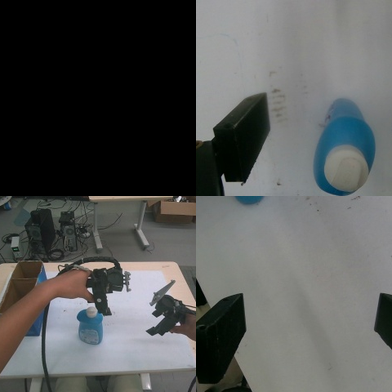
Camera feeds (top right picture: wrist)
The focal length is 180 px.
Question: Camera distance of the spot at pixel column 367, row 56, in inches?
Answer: 11.3 in

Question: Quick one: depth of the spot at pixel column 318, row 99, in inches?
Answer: 12.4 in

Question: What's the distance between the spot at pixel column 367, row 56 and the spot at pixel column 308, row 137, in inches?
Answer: 7.0 in

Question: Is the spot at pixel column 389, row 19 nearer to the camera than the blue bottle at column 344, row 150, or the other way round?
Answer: the blue bottle at column 344, row 150

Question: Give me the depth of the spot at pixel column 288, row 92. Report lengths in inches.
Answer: 12.9 in

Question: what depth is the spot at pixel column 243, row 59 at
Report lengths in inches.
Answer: 13.4 in

